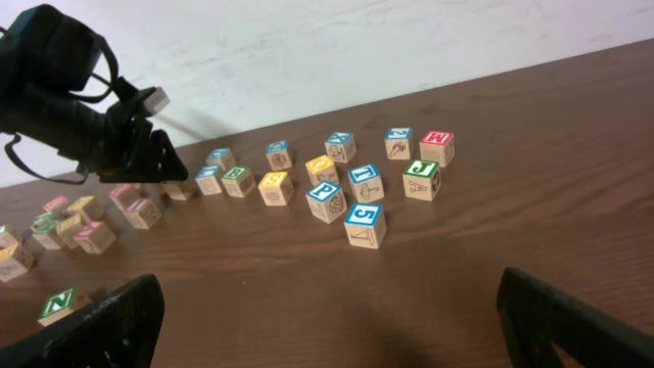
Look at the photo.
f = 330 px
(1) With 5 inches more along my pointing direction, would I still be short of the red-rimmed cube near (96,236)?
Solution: yes
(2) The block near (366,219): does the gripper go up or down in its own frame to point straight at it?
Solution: down
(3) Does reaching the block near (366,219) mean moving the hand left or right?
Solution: right
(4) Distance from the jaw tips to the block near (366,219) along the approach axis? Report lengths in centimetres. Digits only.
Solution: 19.0
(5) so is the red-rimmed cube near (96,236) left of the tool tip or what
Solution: yes
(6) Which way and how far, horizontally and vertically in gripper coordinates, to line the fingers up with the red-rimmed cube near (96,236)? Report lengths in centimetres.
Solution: left by 28.9, then down by 16.4
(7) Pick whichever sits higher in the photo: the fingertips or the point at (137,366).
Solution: the fingertips
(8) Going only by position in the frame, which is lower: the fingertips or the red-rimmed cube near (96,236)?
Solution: the fingertips
